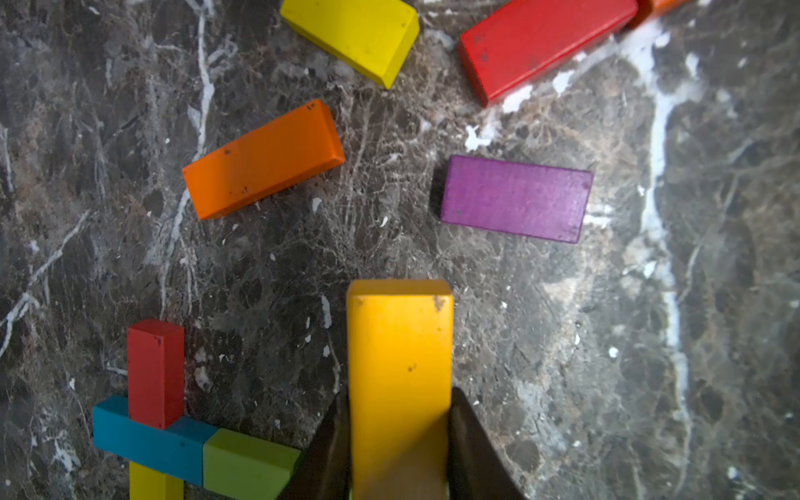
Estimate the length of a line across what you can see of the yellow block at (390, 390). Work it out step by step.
True size ≈ 2.9 cm
Opposite edges: (350, 390), (451, 390)
Size in the image = 451 - 350 = 101 px
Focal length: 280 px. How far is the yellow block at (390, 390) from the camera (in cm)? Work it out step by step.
Depth = focal length × true size / size in the image = 280 × 2.9 / 101 = 8.0 cm
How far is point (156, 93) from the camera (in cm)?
17.1
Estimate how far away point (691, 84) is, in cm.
11.6
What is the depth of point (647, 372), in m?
0.131
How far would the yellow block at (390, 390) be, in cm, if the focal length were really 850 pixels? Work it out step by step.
Depth = focal length × true size / size in the image = 850 × 2.9 / 101 = 24.4 cm
